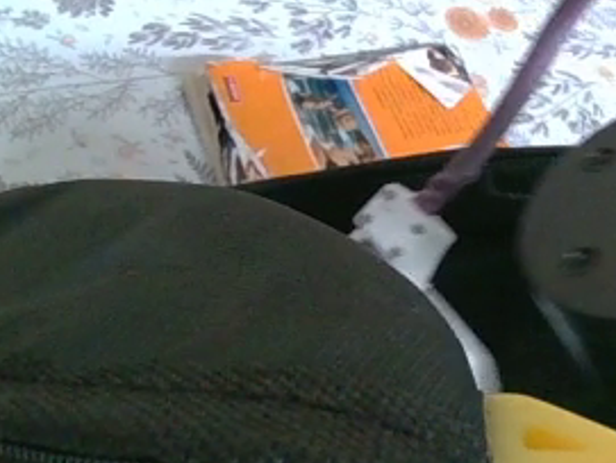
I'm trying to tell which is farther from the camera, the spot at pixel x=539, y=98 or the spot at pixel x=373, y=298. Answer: The spot at pixel x=539, y=98
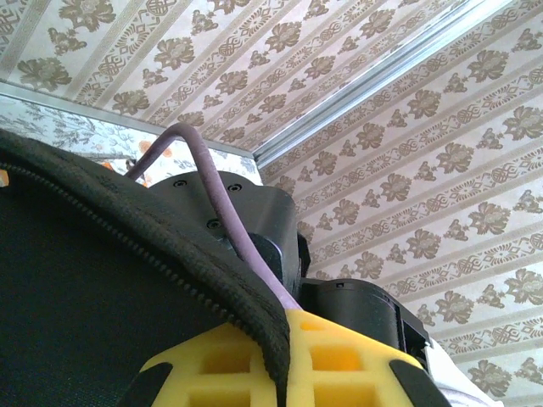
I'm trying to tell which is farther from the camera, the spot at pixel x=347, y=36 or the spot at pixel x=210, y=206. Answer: The spot at pixel x=347, y=36
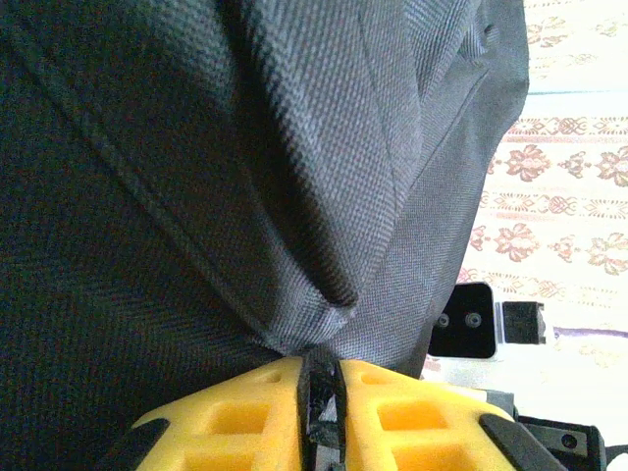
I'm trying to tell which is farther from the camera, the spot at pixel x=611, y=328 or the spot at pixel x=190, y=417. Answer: The spot at pixel x=611, y=328
